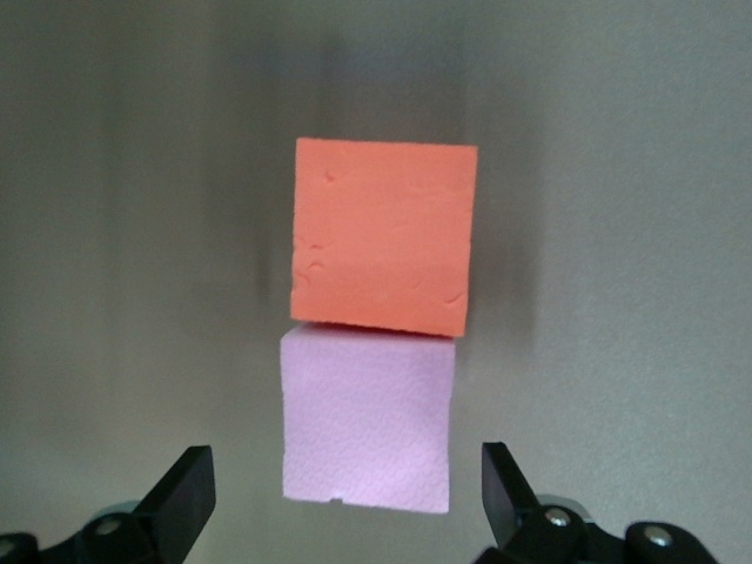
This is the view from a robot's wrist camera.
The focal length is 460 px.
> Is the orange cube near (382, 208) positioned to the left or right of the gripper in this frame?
Right.
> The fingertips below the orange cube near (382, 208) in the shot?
Yes.
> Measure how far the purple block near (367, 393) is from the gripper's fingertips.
0.025 m.
